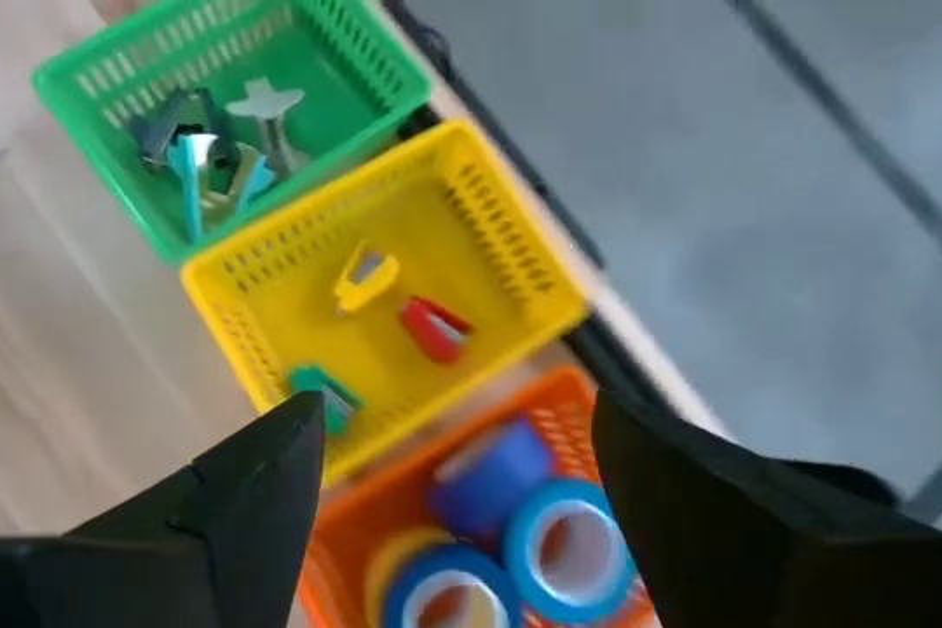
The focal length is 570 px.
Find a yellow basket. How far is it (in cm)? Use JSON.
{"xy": [428, 203], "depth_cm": 31.9}
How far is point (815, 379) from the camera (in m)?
1.265
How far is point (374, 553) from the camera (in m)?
0.275
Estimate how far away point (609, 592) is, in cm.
24.6
